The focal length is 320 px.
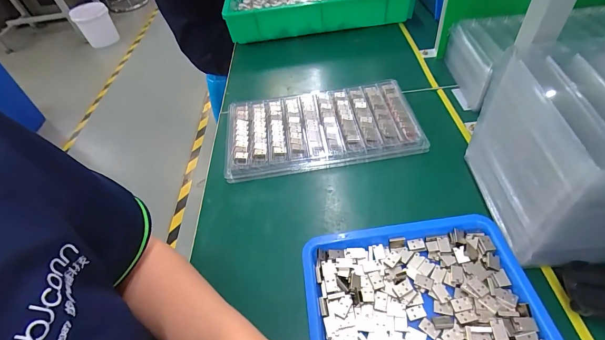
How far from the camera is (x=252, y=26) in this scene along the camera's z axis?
2.416 feet

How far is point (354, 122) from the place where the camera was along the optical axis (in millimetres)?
492

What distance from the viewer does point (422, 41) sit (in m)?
0.739

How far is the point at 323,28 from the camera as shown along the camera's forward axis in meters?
0.736

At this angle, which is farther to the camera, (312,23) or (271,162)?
(312,23)

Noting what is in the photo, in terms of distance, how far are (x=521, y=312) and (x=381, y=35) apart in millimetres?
614

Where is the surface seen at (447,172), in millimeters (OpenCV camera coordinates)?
(205, 3, 439)

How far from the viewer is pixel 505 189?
1.109ft

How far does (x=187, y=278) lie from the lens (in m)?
0.313

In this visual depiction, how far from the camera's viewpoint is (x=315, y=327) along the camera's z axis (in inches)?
12.02

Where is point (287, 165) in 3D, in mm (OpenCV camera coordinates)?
(-22, -7, 465)

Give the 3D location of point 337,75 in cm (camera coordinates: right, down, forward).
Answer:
(7.9, -21.3, 71.4)

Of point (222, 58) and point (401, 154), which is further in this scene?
point (222, 58)

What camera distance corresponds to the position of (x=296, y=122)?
1.702 ft

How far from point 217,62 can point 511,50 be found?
1.015 metres

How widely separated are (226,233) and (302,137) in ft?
0.601

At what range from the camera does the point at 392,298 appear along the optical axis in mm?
317

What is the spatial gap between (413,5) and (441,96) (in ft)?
0.900

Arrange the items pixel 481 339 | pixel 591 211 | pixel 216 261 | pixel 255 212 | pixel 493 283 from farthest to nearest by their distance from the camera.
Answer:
pixel 255 212 > pixel 216 261 > pixel 493 283 > pixel 481 339 > pixel 591 211

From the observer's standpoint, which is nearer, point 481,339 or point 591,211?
point 591,211

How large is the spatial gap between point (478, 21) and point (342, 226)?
1.411 feet

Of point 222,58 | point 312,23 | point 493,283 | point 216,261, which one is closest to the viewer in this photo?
point 493,283

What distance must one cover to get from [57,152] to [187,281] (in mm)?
156
